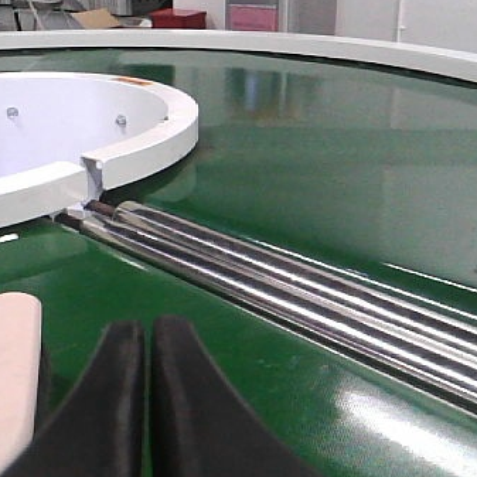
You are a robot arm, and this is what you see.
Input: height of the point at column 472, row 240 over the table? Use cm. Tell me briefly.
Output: Its height is 0.0 centimeters.
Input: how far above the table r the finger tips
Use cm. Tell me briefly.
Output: The tips are 18.2 centimeters up.
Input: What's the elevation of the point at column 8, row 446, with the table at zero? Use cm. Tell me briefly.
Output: It's 5.9 centimeters up.
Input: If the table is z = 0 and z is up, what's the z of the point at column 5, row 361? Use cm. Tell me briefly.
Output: It's 6.0 centimeters up.
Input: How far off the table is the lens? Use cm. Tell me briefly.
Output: The camera is at 25.3 centimeters.
